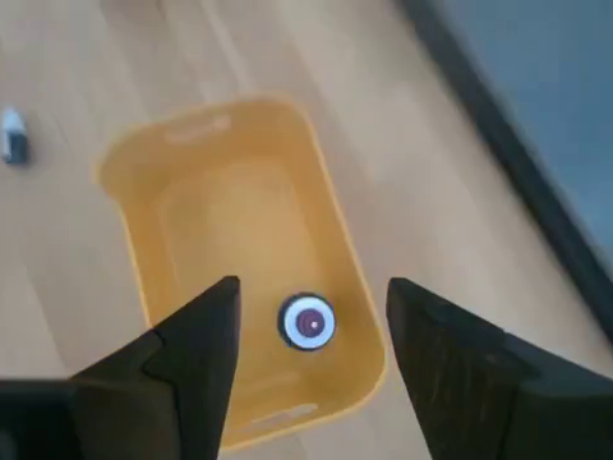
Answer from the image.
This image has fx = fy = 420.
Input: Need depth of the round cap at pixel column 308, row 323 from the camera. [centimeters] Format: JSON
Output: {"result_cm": 21.8}
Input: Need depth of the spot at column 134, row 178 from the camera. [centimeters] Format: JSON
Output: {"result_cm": 28.6}
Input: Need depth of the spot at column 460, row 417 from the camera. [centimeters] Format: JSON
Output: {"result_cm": 7.1}
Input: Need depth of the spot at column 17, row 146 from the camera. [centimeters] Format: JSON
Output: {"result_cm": 31.5}
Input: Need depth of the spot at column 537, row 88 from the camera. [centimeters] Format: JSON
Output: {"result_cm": 36.5}
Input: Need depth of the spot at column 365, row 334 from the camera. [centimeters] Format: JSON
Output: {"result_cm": 26.4}
